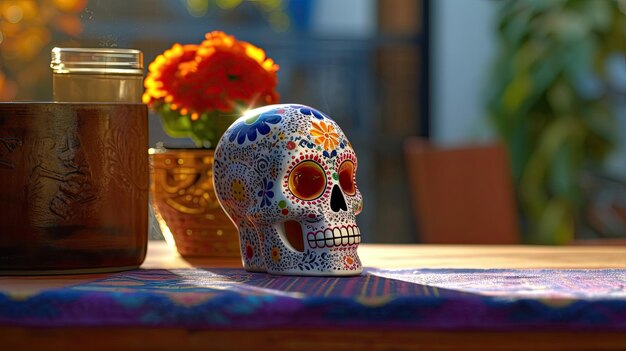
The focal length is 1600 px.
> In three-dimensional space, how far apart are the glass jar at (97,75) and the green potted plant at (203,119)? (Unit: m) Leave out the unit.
0.16
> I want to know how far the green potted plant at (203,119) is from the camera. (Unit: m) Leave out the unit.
1.41
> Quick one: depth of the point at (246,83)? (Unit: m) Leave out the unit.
1.40
